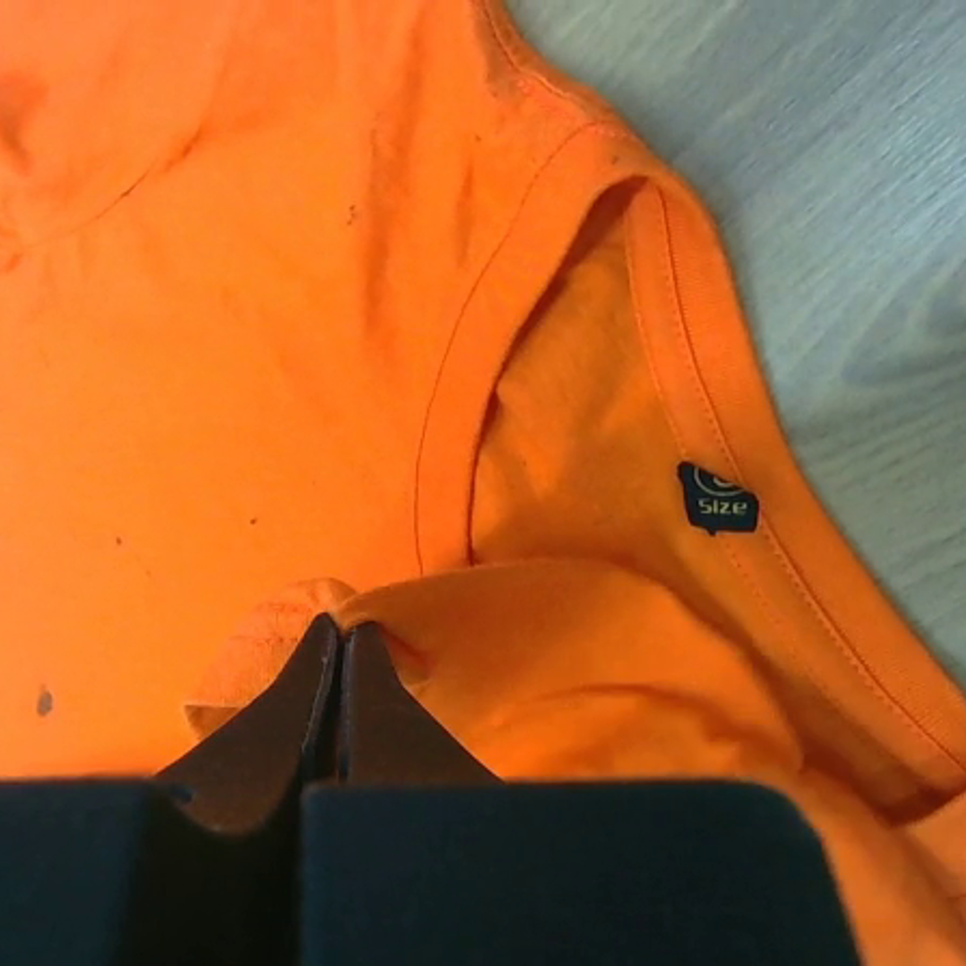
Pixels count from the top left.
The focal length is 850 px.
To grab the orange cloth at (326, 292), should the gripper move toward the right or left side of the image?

Left.

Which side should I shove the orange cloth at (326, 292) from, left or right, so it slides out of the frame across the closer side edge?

Right.

